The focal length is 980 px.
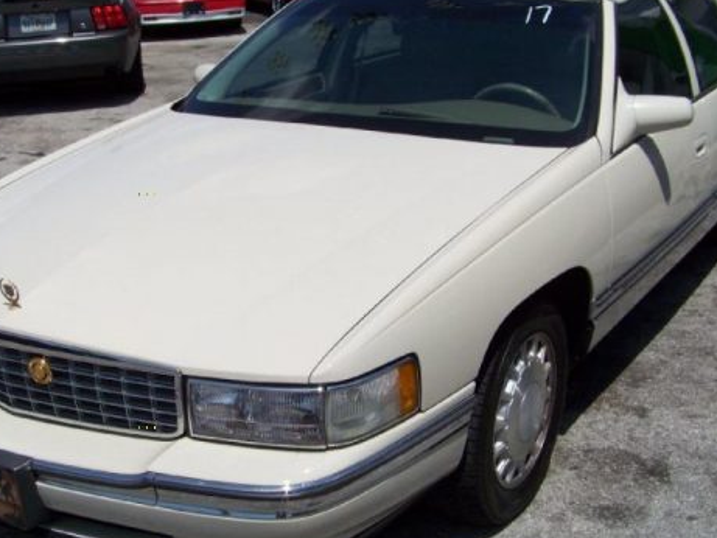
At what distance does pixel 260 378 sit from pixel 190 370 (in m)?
0.17

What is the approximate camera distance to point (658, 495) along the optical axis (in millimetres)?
3212

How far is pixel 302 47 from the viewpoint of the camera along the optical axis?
403 cm

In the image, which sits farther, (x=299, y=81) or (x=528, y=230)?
(x=299, y=81)

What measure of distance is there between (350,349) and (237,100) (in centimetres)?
191

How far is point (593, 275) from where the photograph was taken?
3.17m

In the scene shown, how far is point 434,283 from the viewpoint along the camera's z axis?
2.48 metres

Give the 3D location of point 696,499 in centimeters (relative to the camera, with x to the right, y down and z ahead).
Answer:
(108, 74, 318)

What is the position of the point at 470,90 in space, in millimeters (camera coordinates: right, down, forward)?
(401, -639, 3505)

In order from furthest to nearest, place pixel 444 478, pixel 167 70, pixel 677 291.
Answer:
pixel 167 70
pixel 677 291
pixel 444 478

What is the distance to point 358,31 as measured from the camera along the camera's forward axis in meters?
3.93

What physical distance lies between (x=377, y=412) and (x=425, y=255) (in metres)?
0.46

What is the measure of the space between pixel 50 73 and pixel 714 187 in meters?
6.74

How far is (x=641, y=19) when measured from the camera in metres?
3.83

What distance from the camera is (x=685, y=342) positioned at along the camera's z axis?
4.30m

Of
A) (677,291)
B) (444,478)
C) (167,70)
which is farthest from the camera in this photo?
(167,70)

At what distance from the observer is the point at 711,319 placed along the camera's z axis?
4531 mm

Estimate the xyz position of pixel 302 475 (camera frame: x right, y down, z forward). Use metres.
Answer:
(-0.13, 0.47, 2.24)

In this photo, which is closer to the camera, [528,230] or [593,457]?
[528,230]

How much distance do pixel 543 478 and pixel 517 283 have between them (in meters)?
0.81

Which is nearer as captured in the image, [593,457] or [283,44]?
[593,457]

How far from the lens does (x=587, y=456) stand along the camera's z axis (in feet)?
11.2

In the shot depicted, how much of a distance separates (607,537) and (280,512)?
1243mm
